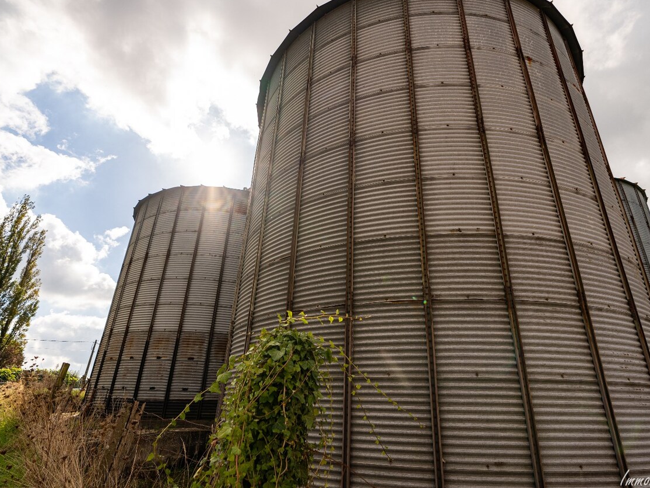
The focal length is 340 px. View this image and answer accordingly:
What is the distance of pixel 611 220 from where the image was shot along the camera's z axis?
7.74 m

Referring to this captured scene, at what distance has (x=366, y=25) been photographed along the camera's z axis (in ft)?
33.3

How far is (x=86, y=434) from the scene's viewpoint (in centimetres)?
765

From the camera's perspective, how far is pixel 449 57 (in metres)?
8.66

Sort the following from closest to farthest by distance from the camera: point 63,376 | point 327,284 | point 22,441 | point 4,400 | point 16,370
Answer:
point 327,284, point 22,441, point 63,376, point 4,400, point 16,370

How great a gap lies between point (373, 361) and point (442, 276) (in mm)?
2060

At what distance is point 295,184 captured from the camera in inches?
371

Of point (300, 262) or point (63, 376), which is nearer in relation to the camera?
point (300, 262)

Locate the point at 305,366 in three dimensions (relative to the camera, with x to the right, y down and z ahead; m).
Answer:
(-0.18, 1.16, 3.26)

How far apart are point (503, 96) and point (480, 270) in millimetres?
4744

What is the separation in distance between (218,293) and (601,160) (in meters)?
17.0

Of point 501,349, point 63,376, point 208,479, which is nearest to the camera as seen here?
point 208,479

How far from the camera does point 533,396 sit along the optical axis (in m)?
5.40

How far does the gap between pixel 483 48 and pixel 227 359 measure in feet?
35.9

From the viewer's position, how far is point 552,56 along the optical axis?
9.86 meters

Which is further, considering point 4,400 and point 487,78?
point 4,400

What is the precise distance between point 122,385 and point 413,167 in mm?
17222

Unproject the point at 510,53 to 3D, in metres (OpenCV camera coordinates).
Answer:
(5.01, -5.09, 8.91)

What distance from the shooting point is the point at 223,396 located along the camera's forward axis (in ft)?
27.9

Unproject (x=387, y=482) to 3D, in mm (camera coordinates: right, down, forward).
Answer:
(1031, 3867, 5480)

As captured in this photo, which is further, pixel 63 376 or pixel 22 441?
pixel 63 376

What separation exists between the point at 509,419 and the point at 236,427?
4.58 metres

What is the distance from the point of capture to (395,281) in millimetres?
6748
